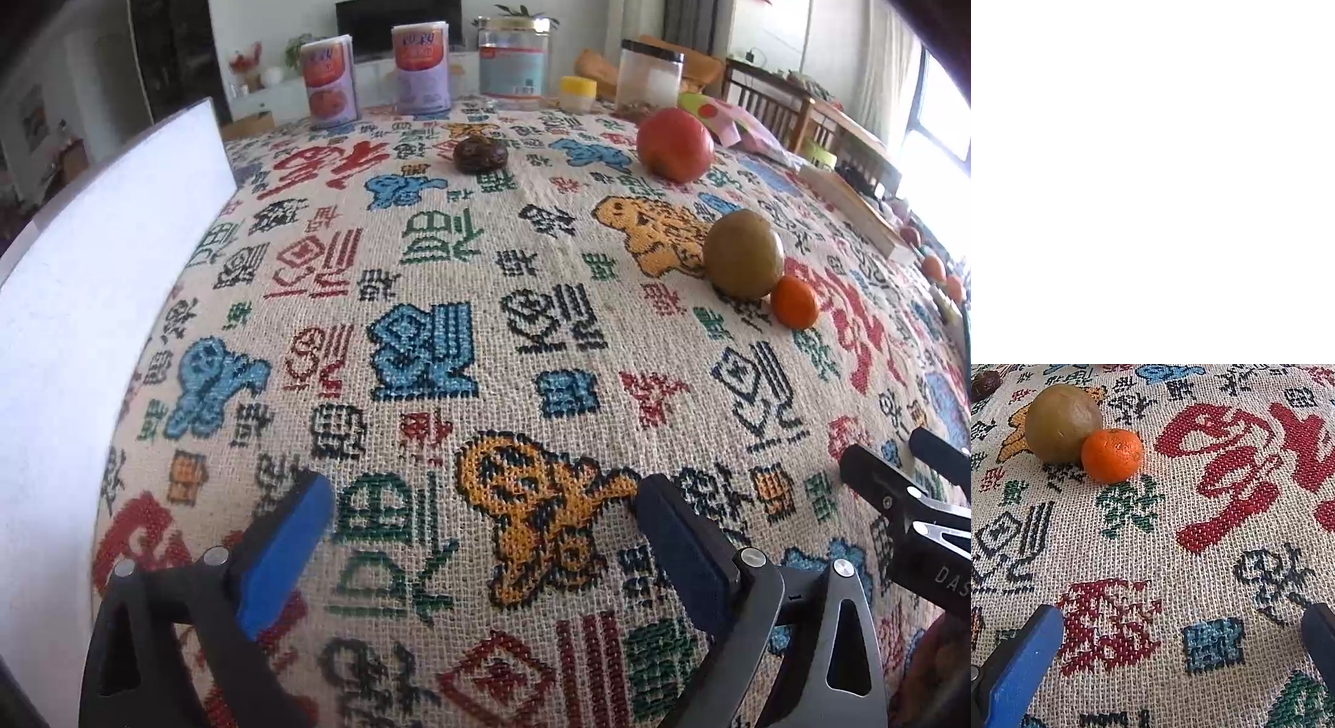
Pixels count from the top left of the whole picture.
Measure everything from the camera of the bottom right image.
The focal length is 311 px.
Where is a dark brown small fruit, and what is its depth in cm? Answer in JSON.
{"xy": [983, 386], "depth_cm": 25.6}
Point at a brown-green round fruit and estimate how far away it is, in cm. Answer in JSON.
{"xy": [1063, 423], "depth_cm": 15.4}
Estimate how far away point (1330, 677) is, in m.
0.081
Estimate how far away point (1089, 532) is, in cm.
14.6
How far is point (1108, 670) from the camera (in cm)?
10.6
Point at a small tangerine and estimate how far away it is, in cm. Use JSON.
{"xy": [1111, 454], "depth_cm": 15.1}
